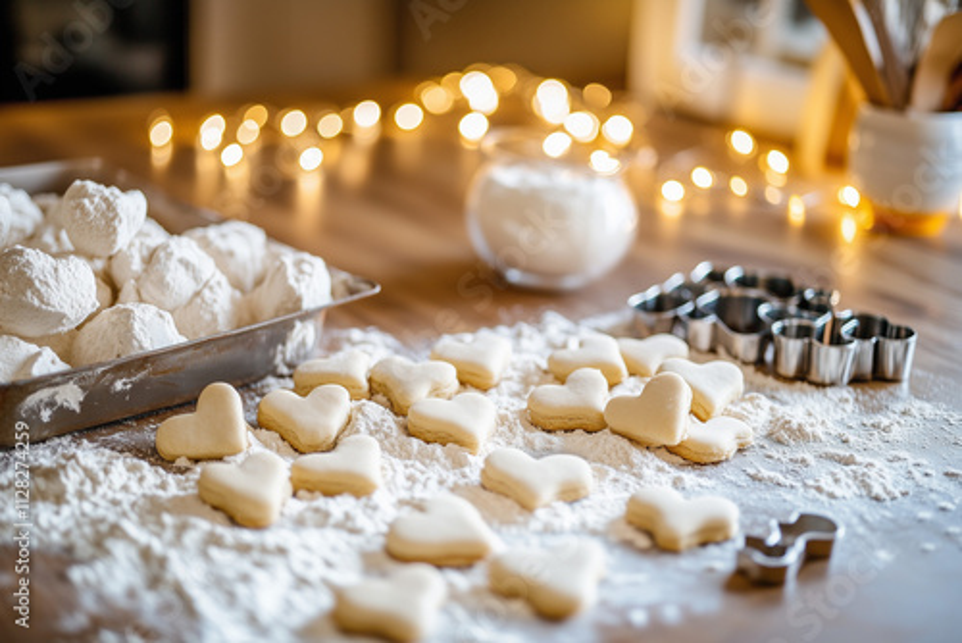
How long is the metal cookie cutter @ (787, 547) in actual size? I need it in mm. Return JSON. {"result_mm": 49}
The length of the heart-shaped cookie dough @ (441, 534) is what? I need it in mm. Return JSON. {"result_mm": 46}
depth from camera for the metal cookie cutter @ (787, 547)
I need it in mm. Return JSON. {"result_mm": 762}
